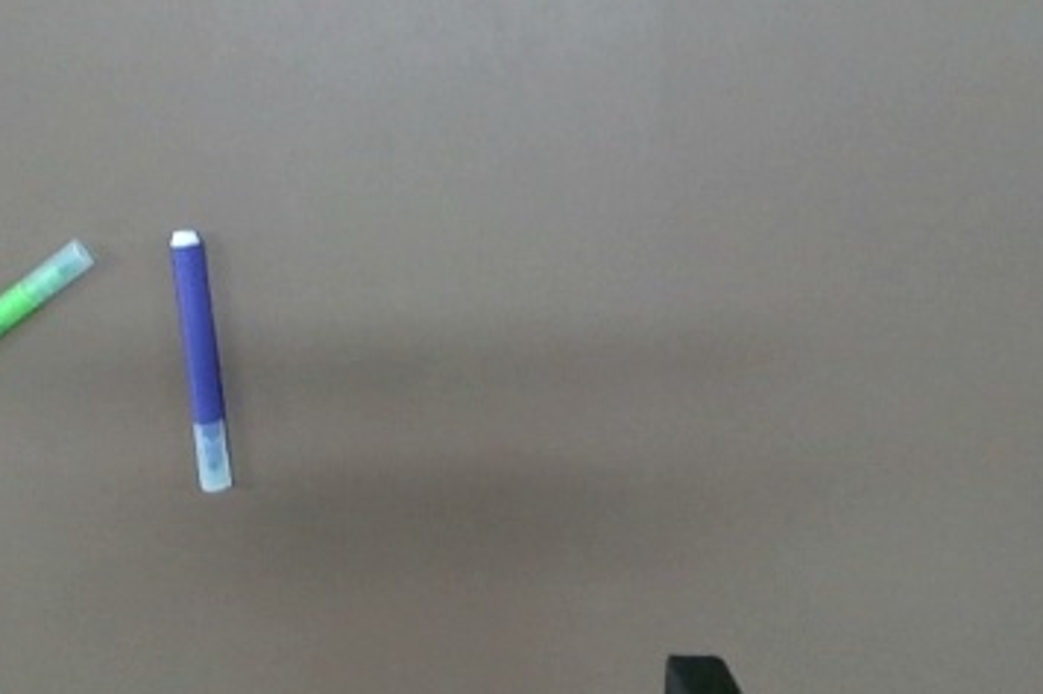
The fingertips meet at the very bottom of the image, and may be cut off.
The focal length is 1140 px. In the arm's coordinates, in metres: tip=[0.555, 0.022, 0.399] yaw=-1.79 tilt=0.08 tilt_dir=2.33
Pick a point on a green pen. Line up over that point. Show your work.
Green pen: at (65, 265)
Spot straight below the gripper: (419, 255)
Error right in the image ≈ -0.176 m
Error up in the image ≈ 0.000 m
Image right, in the arm's axes = (cos(yaw), sin(yaw)) = (cos(-1.79), sin(-1.79)) = (-0.217, -0.976)
Image up, in the arm's axes = (-sin(yaw), cos(yaw)) = (0.976, -0.217)
Move = error right · image right + error up · image up = -0.176 · (-0.217, -0.976) + 0.000 · (0.976, -0.217) = (0.038, 0.172) m
Goal = tip + move = (0.555, 0.022) + (0.038, 0.172) = (0.593, 0.194) m
Distance to move = √(0.038² + 0.172²) = 0.176 m
Lined up to begin with (within 0.02 m)? 0.176 ≥ 0.02, so no
